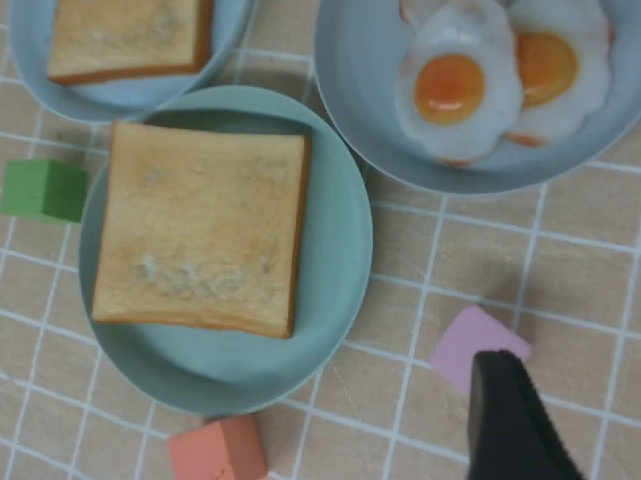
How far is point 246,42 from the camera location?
388 millimetres

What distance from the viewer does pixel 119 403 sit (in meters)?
0.378

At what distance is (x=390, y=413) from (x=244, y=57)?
0.767ft

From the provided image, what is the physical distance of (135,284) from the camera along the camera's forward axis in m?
0.352

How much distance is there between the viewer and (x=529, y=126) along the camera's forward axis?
0.309m

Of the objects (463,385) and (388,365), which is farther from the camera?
(388,365)

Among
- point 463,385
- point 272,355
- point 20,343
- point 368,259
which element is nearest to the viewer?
point 463,385

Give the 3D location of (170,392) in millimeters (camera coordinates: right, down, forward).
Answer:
(-86, 87, 349)

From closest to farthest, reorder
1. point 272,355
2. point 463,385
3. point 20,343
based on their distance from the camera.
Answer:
point 463,385
point 272,355
point 20,343

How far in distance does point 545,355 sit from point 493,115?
125mm

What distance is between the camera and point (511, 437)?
85 millimetres

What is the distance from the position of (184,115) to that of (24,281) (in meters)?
0.162

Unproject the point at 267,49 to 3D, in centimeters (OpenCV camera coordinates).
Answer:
(-3.3, -11.9, 38.2)

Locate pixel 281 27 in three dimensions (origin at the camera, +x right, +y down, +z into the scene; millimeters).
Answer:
(-24, -133, 382)

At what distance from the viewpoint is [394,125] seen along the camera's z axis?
0.342 m

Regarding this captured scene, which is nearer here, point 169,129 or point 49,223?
point 169,129

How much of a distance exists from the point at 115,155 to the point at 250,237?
9.4cm

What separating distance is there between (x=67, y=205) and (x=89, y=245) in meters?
0.036

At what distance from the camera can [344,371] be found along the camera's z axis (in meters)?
0.330

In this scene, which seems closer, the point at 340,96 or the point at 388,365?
the point at 388,365

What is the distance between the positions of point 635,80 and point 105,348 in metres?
0.323

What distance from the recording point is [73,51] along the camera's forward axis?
40.8cm

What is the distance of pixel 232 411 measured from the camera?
1.080 feet
